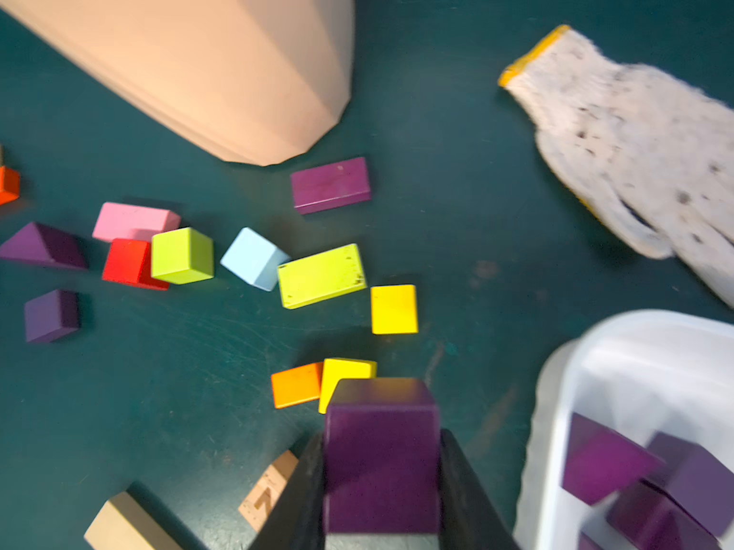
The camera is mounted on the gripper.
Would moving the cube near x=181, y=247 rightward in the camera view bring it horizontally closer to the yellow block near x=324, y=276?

yes

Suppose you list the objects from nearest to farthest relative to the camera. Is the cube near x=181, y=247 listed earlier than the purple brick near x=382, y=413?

no

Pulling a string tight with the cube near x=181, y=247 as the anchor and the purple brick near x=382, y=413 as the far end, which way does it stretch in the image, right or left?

right

